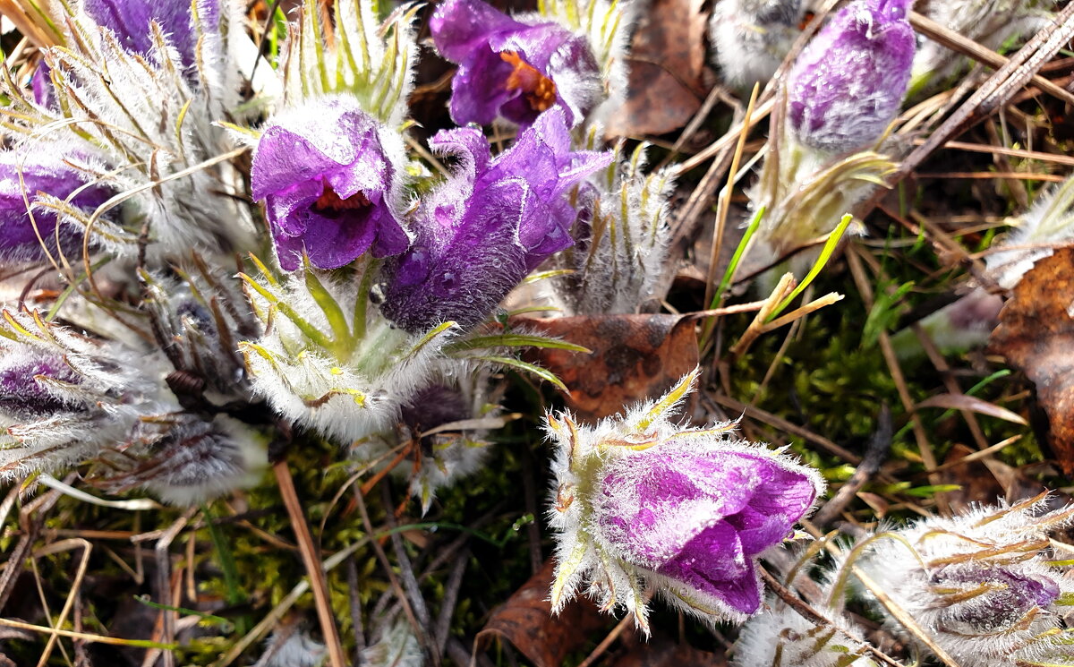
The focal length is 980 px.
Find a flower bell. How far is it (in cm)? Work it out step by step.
Position in the image: (670, 510)
Opposite edges: (554, 504), (801, 517)
Span in the image = √((801 - 554)² + (517 - 504)²) = 247 px
Real span ≈ 4.5 cm
Distance = focal length × real span / span in the image = 980 × 4.5 / 247 = 17.9 cm
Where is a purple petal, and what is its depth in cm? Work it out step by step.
Position in the image: (487, 226)
Opposite edges: (398, 324), (566, 129)
Span in the image = √((566 - 398)² + (324 - 129)²) = 257 px
Real span ≈ 4.6 cm
Distance = focal length × real span / span in the image = 980 × 4.6 / 257 = 17.5 cm
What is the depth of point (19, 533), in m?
0.236
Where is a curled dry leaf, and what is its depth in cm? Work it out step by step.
Position in the image: (617, 358)
Opposite edges: (533, 360), (694, 351)
Span in the image = √((694 - 533)² + (360 - 351)²) = 161 px
Real span ≈ 3.6 cm
Distance = focal length × real span / span in the image = 980 × 3.6 / 161 = 21.9 cm
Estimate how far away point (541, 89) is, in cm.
21.6
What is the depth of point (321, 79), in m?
0.203
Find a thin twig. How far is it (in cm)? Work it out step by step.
Position in the image: (861, 469)
Opposite edges: (822, 525), (890, 410)
Span in the image = √((890 - 822)² + (525 - 410)²) = 134 px
Real span ≈ 3.2 cm
Distance = focal length × real span / span in the image = 980 × 3.2 / 134 = 23.4 cm
